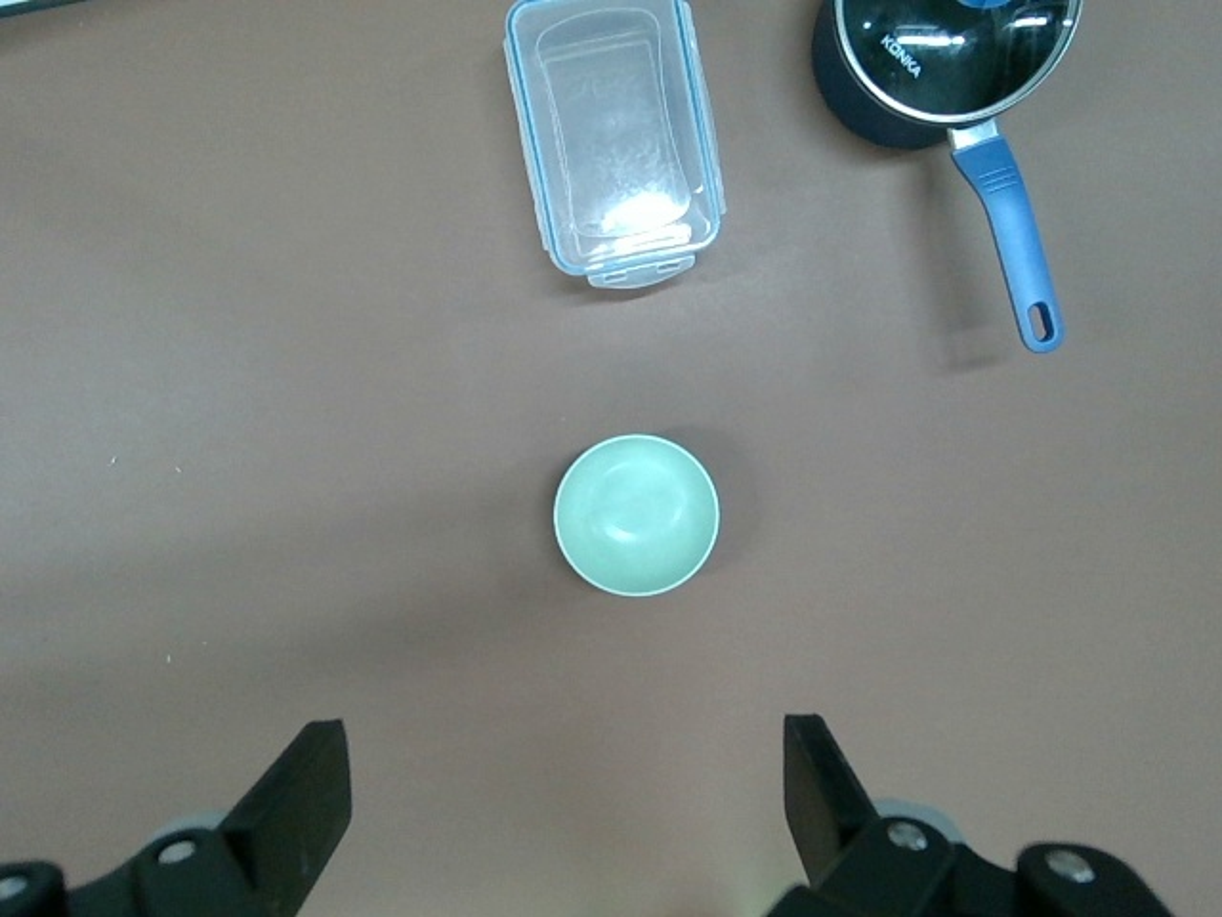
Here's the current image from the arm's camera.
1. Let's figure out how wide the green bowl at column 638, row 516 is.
That'd be about 13.7 centimeters.
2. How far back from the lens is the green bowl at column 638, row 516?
The depth is 63.7 centimeters.
